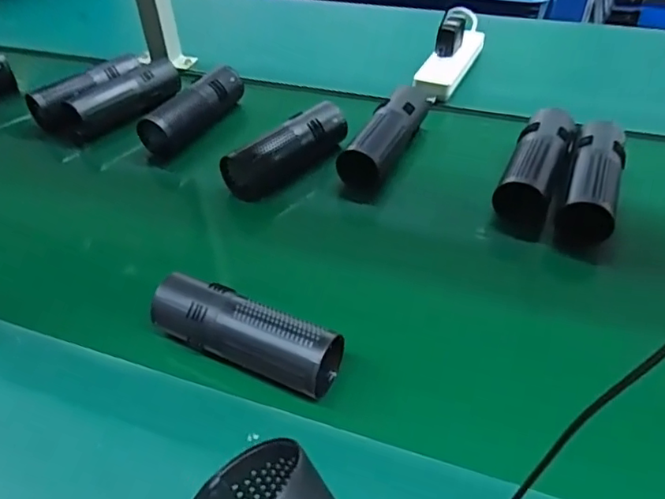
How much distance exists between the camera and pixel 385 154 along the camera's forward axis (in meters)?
0.656

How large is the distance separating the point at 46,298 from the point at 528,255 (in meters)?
0.814

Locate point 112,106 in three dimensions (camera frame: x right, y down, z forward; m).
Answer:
(-0.307, -0.199, 0.776)

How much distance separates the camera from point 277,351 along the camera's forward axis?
1.442 feet

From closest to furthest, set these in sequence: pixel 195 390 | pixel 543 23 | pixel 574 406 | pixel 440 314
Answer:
pixel 195 390
pixel 574 406
pixel 440 314
pixel 543 23

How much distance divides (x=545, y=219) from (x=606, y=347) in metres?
0.146

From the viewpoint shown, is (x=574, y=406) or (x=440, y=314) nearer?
(x=574, y=406)

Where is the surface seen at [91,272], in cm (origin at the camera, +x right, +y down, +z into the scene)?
(-47.3, 4.6, 108.8)

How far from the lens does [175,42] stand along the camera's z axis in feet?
2.956

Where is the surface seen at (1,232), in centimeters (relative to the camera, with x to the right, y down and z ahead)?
(-58.3, -3.0, 97.3)

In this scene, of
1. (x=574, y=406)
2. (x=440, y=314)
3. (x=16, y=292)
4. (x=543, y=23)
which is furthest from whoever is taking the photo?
(x=543, y=23)

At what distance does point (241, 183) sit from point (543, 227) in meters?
0.341

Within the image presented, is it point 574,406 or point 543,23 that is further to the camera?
point 543,23

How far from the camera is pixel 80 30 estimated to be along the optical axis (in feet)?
4.758

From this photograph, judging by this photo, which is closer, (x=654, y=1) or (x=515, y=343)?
(x=515, y=343)

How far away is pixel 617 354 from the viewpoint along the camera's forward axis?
58.5cm

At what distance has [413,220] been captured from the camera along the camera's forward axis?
678 millimetres

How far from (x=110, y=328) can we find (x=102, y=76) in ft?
1.717

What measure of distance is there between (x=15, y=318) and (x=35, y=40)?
0.796m

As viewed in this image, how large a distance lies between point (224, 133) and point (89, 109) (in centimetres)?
18.5

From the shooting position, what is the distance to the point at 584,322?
599 mm

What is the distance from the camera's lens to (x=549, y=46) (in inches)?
57.61

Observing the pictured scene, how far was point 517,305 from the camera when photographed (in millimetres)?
629
